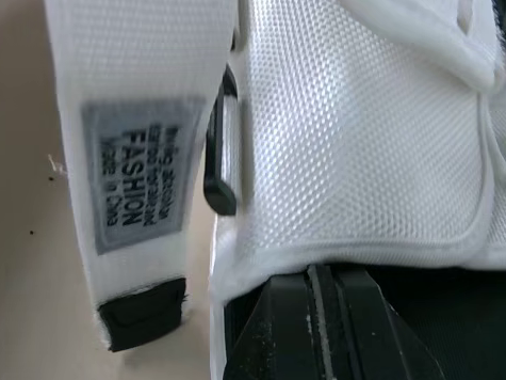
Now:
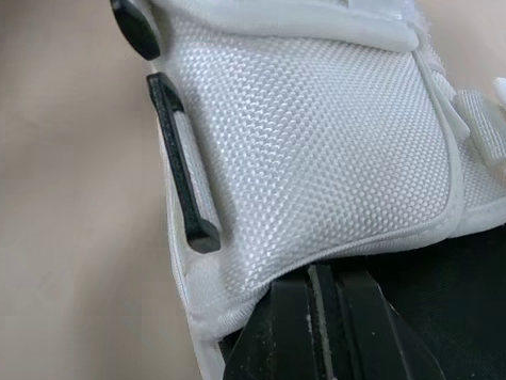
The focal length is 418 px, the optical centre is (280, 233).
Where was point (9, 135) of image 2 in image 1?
hidden
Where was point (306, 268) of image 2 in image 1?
on the gripper
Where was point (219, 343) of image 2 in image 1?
on the gripper
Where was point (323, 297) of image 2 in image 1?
on the gripper
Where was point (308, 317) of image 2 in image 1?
on the gripper
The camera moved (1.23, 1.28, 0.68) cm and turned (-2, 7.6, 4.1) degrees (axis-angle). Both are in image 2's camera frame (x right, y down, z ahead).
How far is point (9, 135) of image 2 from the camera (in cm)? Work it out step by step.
Match in image 1: hidden, so can't triangulate
Depth ≈ 13.8 cm
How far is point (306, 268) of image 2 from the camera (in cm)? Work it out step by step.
Match in image 1: it moves with the camera, so can't triangulate
Depth ≈ 8.0 cm
